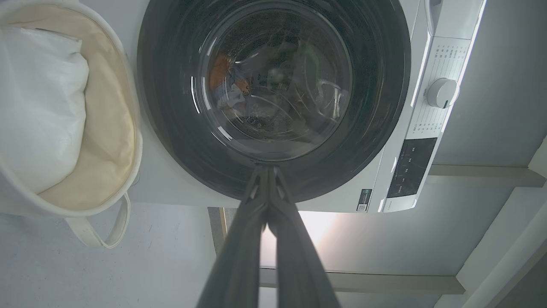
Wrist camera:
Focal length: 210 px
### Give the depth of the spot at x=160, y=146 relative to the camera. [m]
0.504 meters

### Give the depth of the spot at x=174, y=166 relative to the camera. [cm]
52.9 centimeters

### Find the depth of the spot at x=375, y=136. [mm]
415 millimeters

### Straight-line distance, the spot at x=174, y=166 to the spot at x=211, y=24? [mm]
339 millimeters

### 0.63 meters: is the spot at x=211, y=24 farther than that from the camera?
nope

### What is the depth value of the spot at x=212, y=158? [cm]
46.8 centimeters

